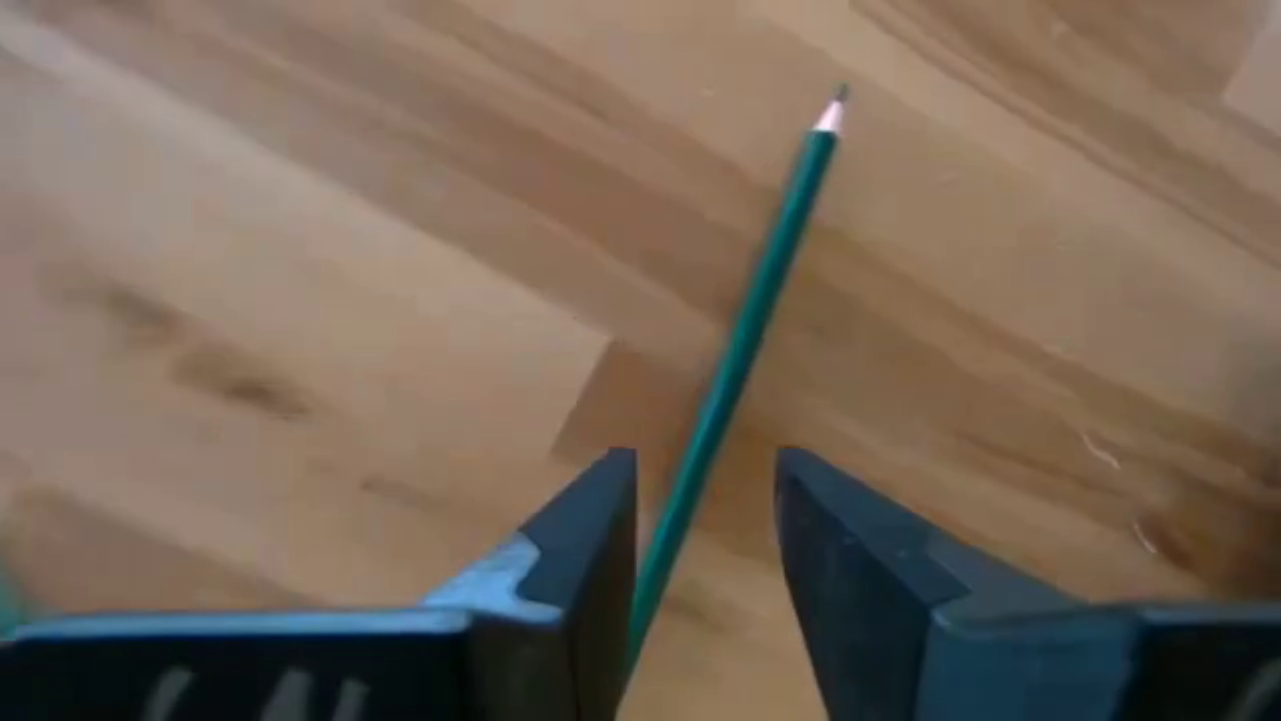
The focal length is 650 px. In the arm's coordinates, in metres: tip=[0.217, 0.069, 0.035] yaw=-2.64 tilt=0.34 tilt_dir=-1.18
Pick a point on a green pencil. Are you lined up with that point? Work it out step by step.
Green pencil: pixel (745, 343)
Where the gripper would land: (687, 431)
Offset right in the picture: about 0.014 m
Offset up in the picture: about 0.022 m
Picture right, in the arm's axes = (cos(yaw), sin(yaw)) = (cos(-2.64), sin(-2.64)) = (-0.877, -0.481)
Picture up, in the arm's axes = (-sin(yaw), cos(yaw)) = (0.481, -0.877)
Move = offset right * picture right + offset up * picture up = 0.014 * (-0.877, -0.481) + 0.022 * (0.481, -0.877) = (-0.002, -0.026) m
New position = tip + move = (0.217, 0.069) + (-0.002, -0.026) = (0.215, 0.043) m
Distance to move = sqrt((-0.002)^2 + (-0.026)^2) = 0.026 m
Lined up (within 0.02 m)? 0.026 >= 0.02, so no
